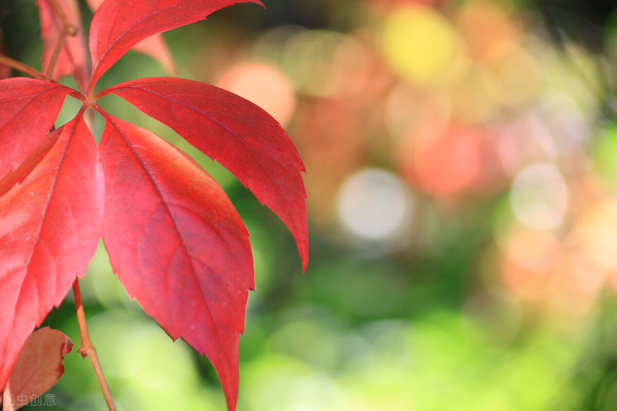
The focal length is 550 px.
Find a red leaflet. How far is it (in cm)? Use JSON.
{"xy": [176, 244], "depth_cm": 16.1}
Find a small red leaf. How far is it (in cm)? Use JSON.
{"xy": [231, 140], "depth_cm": 17.4}
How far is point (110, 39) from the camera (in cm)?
19.0
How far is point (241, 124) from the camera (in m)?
0.178
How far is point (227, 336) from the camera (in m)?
0.154
